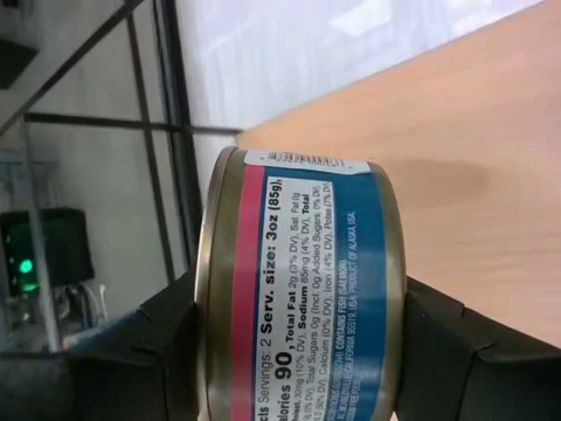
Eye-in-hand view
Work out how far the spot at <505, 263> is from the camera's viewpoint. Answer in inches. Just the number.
7.0
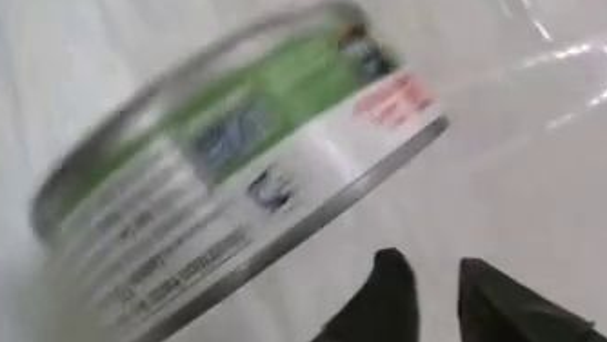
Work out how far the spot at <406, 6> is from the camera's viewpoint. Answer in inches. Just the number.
8.6
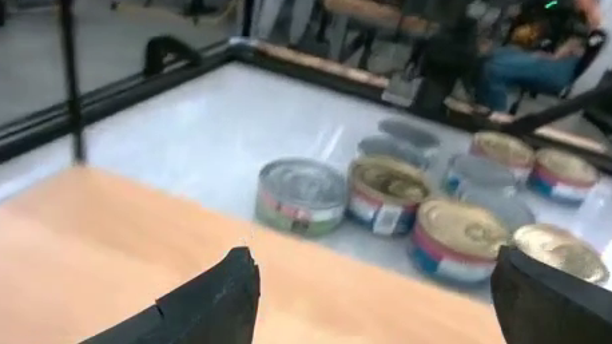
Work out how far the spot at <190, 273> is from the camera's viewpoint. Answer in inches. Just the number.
10.1
